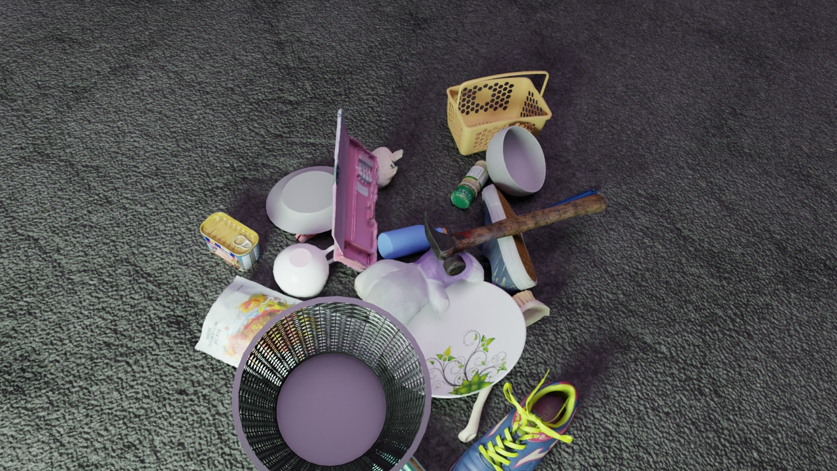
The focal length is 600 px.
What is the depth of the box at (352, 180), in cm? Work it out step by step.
Edges: (342, 109), (335, 261)
Real size across the view ≈ 25.6 cm
Apparent size = √((342 − 335)² + (261 − 109)²) = 152 px
Depth = focal length × real size / apparent size = 600 × 25.6 / 152 = 101.1 cm
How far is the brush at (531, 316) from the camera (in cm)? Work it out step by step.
Edges: (541, 302), (458, 439)
Real size across the view ≈ 25.3 cm
Apparent size = √((541 − 458)² + (439 − 302)²) = 160 px
Depth = focal length × real size / apparent size = 600 × 25.3 / 160 = 94.9 cm
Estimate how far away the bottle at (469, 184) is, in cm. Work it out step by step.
Edges: (486, 163), (455, 206)
Real size across the view ≈ 10.2 cm
Apparent size = √((486 − 455)² + (206 − 163)²) = 53 px
Depth = focal length × real size / apparent size = 600 × 10.2 / 53 = 115.5 cm
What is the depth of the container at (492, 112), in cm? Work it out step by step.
Edges: (447, 124), (545, 101)
Real size across the view ≈ 19.8 cm
Apparent size = √((545 − 447)² + (124 − 101)²) = 101 px
Depth = focal length × real size / apparent size = 600 × 19.8 / 101 = 117.6 cm
